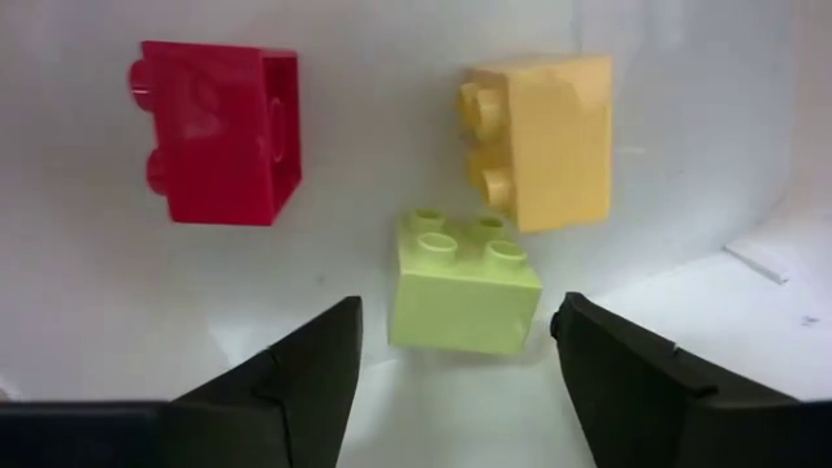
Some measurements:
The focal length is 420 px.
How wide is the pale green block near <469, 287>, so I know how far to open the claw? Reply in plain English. Around 3.2 centimeters across.
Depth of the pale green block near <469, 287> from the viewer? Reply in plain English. 9.5 centimeters, roughly.
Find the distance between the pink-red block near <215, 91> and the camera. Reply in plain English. Maybe 7.6 centimeters.
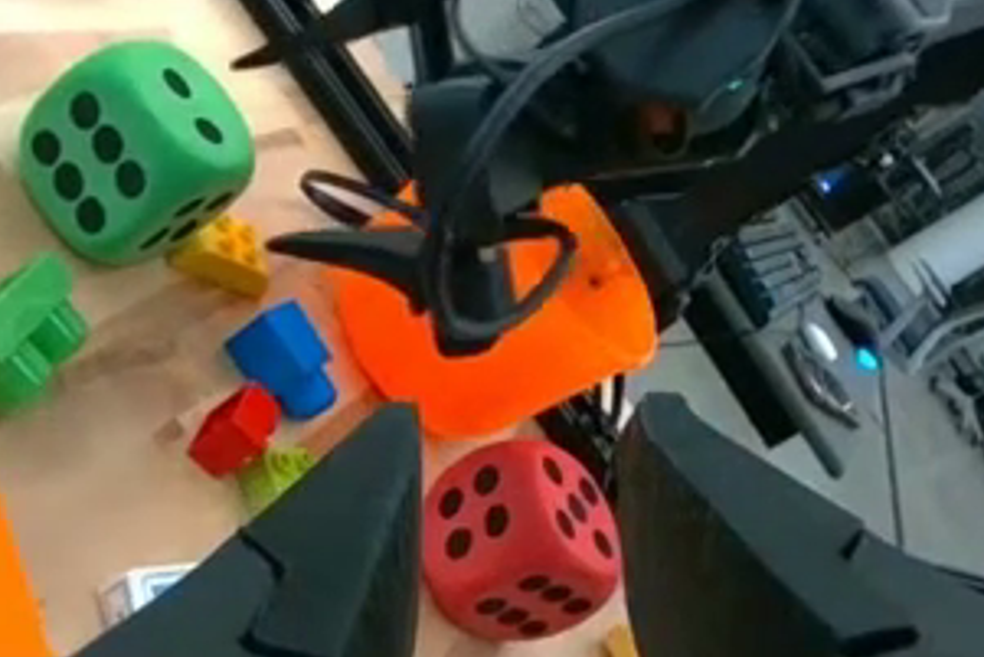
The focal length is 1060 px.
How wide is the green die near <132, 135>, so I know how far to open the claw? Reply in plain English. Around 10.4 centimeters across.
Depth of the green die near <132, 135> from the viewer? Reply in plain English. 46.8 centimeters, roughly.
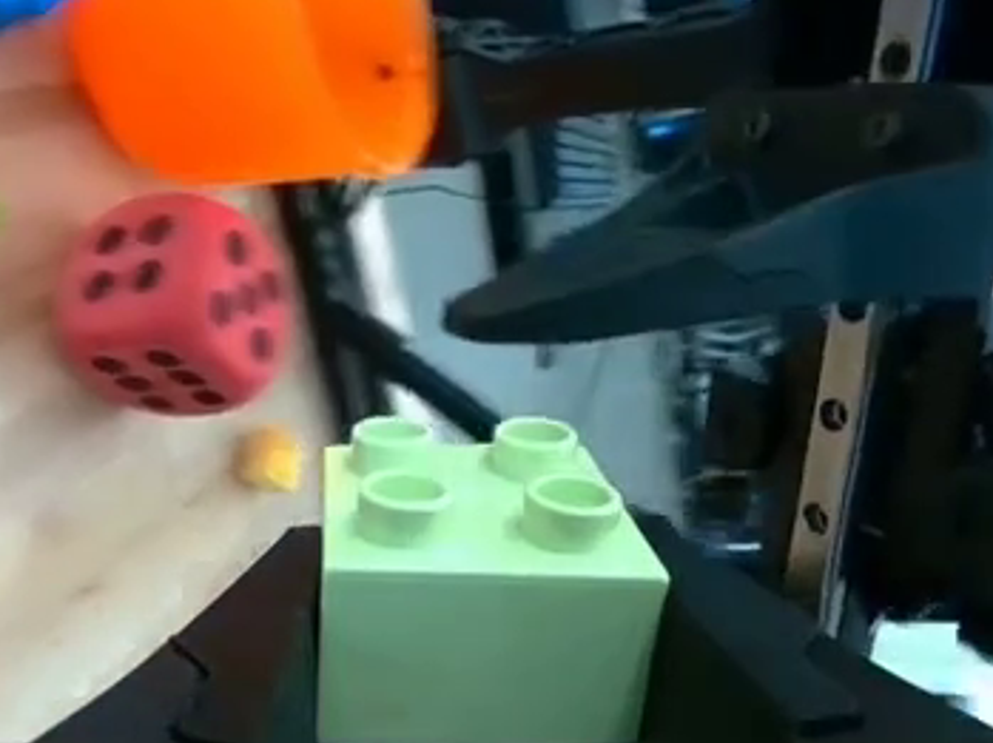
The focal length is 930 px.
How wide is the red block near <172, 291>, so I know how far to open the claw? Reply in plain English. Around 10.8 centimeters across.
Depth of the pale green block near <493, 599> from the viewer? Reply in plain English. 8.6 centimeters, roughly.
